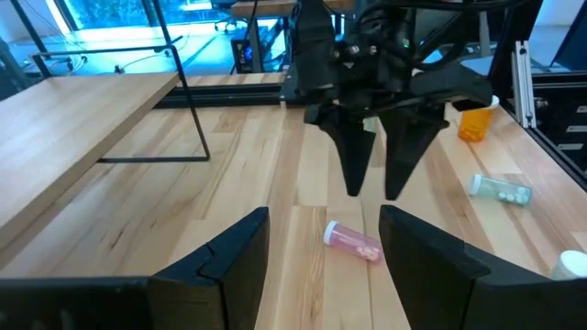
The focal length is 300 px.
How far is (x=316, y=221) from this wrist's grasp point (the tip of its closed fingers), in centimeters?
25.8

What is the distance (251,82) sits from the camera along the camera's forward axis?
729 mm

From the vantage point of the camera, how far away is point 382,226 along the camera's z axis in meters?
0.10

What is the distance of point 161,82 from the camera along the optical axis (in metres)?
0.37

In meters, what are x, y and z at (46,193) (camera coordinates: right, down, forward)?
(-0.181, 0.019, 0.213)

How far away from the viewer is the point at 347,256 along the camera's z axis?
0.32 meters

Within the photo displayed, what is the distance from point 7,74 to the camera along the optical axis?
2.69 metres

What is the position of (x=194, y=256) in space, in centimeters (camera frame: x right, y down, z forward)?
(-2.3, 2.0, 6.8)

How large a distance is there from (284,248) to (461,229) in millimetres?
202

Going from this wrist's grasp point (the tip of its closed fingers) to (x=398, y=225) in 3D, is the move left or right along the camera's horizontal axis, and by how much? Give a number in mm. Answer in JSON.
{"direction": "right", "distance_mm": 20}

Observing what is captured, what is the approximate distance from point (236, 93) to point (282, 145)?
0.23 metres

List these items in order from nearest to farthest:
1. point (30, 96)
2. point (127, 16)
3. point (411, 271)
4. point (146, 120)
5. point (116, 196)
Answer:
point (411, 271) → point (30, 96) → point (116, 196) → point (146, 120) → point (127, 16)

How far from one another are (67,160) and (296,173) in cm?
27.4

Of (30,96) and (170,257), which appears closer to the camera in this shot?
(170,257)

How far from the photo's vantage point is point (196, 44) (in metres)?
3.72

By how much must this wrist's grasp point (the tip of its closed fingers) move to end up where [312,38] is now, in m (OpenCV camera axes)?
(0.002, -0.119, 0.120)

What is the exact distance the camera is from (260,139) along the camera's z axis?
1.718ft

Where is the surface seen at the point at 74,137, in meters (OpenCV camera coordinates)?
(-0.206, -0.029, 0.273)

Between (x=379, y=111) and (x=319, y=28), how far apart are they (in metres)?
0.08

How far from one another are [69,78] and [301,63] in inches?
14.40

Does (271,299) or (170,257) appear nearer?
(271,299)

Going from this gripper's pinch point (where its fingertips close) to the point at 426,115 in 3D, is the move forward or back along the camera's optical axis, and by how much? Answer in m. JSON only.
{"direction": "forward", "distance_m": 0.126}

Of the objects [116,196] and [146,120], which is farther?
[146,120]

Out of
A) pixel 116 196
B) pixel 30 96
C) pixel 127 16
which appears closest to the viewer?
pixel 30 96

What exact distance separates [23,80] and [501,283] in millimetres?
4072

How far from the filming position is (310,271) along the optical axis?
0.31 metres

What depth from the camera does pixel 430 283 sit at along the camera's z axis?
2.85 inches
